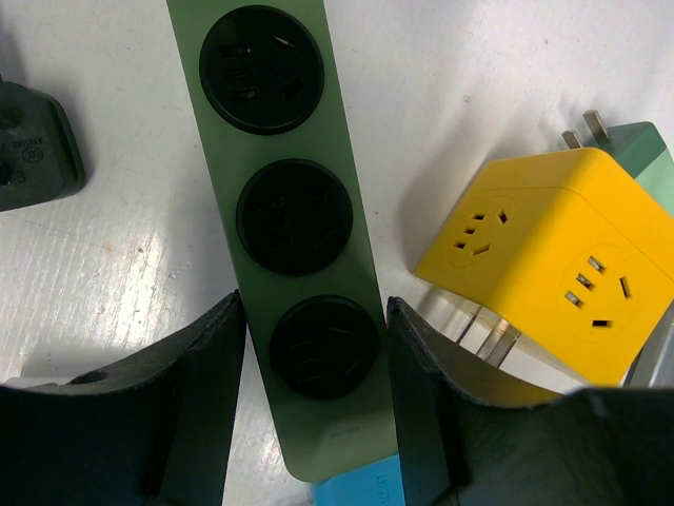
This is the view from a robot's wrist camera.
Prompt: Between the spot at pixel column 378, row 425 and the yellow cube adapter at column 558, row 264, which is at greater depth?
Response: I think the spot at pixel column 378, row 425.

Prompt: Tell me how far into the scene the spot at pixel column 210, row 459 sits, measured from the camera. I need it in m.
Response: Maybe 0.103 m.

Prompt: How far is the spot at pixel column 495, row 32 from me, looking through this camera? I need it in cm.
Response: It's about 16.9 cm away.

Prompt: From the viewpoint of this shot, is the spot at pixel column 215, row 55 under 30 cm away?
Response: yes

